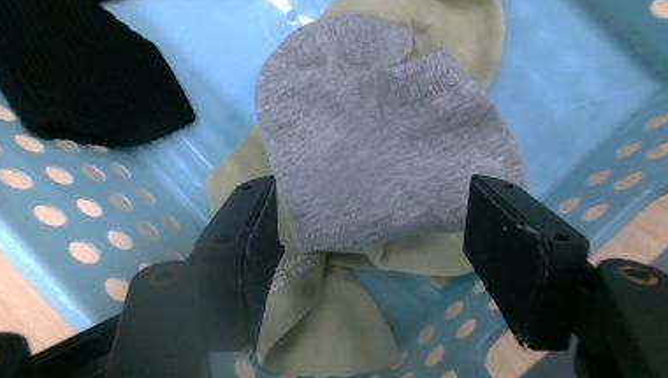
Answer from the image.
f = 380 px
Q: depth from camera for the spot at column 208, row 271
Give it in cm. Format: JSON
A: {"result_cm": 7.0}
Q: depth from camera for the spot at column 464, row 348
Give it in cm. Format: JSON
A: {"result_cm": 12.9}
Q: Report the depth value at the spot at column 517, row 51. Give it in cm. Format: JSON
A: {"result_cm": 16.3}
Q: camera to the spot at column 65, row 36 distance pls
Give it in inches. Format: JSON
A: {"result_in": 6.2}
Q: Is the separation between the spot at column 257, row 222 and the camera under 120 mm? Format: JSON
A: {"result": true}
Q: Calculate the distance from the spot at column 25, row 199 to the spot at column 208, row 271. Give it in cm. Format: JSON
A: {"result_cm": 7.9}
